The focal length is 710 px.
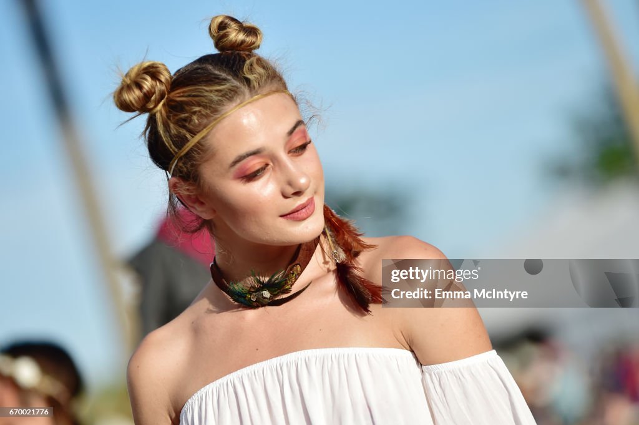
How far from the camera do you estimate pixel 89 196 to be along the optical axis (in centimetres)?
801

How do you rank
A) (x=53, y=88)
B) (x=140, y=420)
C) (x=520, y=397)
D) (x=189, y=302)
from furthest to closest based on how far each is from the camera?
(x=53, y=88)
(x=189, y=302)
(x=140, y=420)
(x=520, y=397)

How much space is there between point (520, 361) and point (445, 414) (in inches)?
205

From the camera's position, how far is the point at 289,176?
1.83 meters

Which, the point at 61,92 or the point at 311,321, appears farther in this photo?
the point at 61,92

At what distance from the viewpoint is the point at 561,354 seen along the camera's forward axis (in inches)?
251

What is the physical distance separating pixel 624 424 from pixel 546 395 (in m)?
0.63

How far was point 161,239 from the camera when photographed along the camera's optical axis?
467 cm

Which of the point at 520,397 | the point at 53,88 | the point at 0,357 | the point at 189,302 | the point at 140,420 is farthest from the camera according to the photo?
the point at 53,88

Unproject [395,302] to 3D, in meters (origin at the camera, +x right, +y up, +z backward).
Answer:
(0.20, -0.23, -1.83)

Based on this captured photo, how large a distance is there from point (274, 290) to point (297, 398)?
0.31 meters

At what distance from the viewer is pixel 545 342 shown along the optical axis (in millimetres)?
6691

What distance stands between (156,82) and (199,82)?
0.46 feet

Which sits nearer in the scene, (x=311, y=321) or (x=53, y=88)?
(x=311, y=321)

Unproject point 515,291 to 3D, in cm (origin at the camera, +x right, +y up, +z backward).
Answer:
(64, -26, -232)

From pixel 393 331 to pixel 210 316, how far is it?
57cm

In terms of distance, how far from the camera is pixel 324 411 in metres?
1.82

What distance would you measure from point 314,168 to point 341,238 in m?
0.24

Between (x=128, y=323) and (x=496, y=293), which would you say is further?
(x=128, y=323)

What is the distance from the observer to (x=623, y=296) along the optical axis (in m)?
2.51

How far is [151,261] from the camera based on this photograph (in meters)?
4.61

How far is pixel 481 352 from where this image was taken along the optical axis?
70.2 inches

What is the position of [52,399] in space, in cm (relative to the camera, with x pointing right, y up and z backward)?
(-120, -84, -319)
